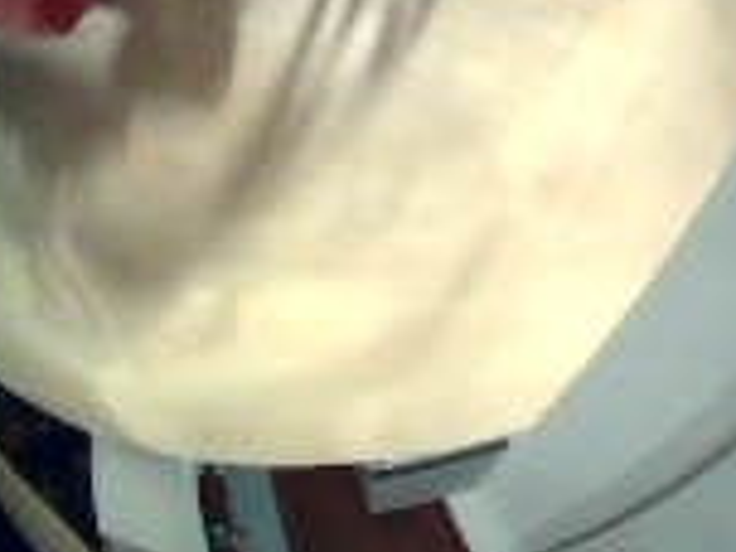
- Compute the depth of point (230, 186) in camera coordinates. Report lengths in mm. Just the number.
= 114
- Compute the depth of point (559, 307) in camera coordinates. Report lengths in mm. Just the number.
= 191
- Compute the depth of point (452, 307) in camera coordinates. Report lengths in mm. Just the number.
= 171
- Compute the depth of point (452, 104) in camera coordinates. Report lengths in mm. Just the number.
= 99
